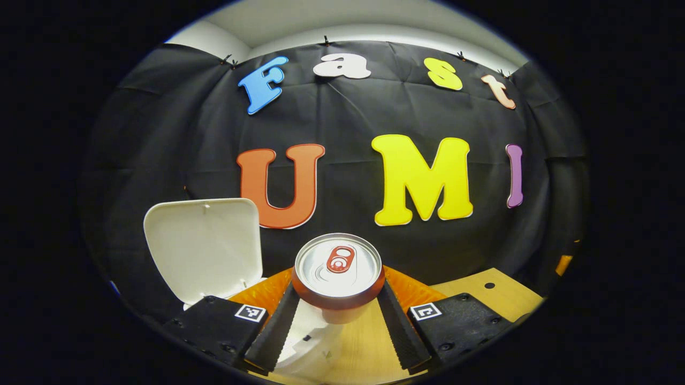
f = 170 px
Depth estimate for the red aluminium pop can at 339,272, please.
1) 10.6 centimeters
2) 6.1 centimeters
1) 10.6 centimeters

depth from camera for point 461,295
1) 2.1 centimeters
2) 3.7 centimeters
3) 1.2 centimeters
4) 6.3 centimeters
4) 6.3 centimeters

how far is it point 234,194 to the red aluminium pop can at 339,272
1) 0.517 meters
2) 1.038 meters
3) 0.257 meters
1) 0.517 meters

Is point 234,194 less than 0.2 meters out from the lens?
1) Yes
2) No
2) No

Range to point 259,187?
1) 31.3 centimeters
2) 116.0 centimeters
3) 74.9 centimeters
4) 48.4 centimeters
4) 48.4 centimeters

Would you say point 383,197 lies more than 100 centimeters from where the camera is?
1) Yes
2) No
2) No

